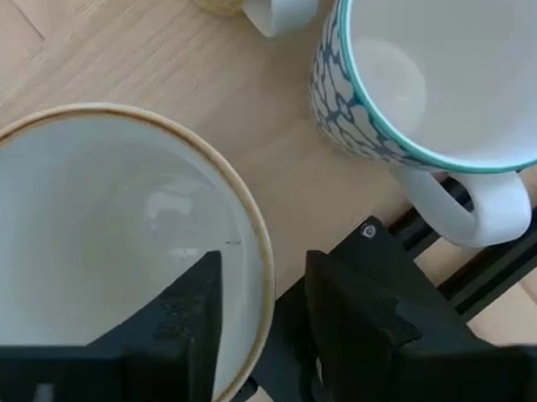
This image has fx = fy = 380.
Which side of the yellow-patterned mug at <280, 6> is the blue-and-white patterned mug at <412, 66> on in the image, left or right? right
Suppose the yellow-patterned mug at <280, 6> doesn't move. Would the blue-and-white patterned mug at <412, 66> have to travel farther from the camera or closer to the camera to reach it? closer
